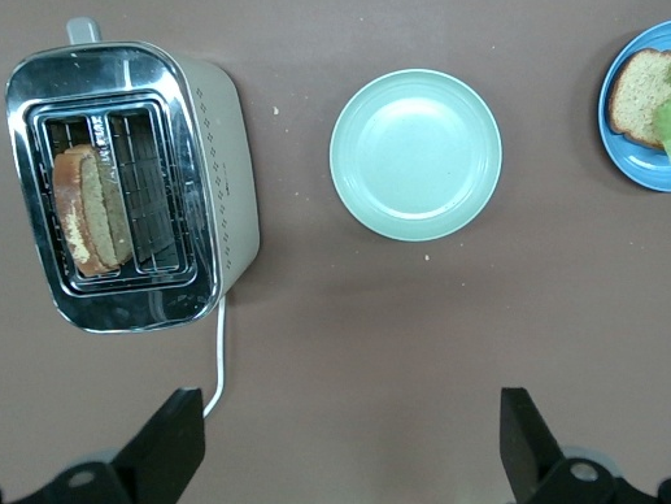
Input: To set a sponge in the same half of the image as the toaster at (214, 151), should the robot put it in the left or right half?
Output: left
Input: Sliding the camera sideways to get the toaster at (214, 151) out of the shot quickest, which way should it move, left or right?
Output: right
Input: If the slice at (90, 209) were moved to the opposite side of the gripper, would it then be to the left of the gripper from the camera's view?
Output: no
